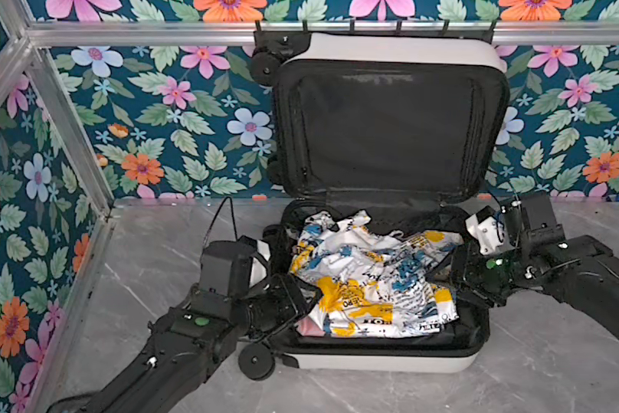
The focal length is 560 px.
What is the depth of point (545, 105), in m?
1.082
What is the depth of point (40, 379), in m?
1.015
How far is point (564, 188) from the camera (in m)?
1.240
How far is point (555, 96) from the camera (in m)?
1.065
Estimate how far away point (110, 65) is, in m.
1.005
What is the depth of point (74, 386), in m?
0.954
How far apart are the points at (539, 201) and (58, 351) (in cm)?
88.6
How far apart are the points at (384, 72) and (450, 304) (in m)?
0.373
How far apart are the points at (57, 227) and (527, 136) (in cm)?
94.8
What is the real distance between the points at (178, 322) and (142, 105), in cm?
60.0
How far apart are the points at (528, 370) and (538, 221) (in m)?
0.358
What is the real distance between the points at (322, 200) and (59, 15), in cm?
54.0
